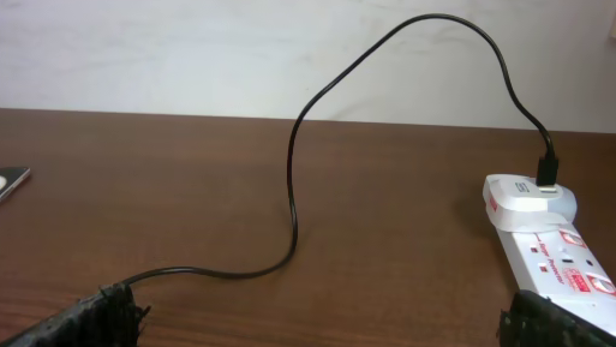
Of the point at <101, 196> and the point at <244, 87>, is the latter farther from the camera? Yes
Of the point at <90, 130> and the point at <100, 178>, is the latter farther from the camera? No
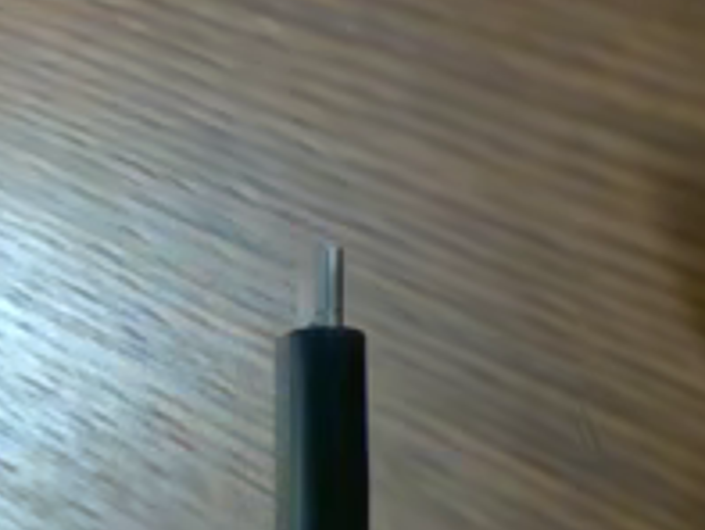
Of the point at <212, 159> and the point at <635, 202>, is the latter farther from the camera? No
